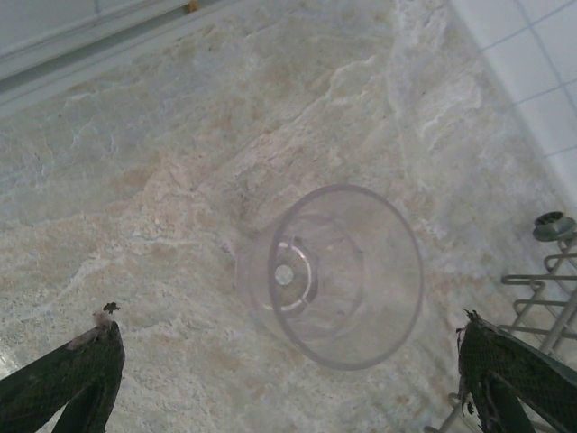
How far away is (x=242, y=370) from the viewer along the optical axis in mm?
221

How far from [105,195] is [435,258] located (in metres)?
0.26

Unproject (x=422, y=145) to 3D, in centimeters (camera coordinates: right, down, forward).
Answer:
(12.2, -6.6, 31.9)

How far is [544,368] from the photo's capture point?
66mm

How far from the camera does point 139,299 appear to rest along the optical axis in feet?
0.67

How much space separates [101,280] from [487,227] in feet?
1.08

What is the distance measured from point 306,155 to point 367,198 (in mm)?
101

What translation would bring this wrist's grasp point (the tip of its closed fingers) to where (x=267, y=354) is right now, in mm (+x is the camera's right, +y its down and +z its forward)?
(-14, 55, 134)

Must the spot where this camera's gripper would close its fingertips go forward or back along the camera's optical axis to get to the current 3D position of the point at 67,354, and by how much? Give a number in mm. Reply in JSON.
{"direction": "back", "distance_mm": 22}

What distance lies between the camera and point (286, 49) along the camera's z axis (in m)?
0.27

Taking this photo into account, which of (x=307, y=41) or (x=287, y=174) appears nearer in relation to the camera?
(x=287, y=174)

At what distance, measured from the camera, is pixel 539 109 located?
40.2cm

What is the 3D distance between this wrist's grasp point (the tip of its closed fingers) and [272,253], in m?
0.06

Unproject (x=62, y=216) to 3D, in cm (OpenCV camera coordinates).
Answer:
(-12.5, -0.1, 19.5)

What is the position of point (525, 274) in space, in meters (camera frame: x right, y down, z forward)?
(0.238, 0.056, 0.349)

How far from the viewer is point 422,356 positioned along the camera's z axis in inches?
11.06

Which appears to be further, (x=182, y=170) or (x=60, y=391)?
(x=182, y=170)

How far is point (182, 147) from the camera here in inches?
9.00

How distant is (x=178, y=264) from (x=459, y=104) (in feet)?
1.01

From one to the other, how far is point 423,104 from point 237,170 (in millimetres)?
197

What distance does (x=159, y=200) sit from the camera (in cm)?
21.7

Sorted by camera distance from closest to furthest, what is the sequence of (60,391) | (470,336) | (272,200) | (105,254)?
(60,391), (470,336), (105,254), (272,200)

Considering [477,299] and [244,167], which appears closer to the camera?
[244,167]

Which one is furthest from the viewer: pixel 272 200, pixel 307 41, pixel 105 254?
pixel 307 41

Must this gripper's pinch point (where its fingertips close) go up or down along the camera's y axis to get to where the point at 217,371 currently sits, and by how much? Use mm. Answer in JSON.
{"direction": "down", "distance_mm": 61}

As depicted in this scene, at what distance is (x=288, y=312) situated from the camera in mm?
240

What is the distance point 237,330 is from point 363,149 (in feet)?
0.56
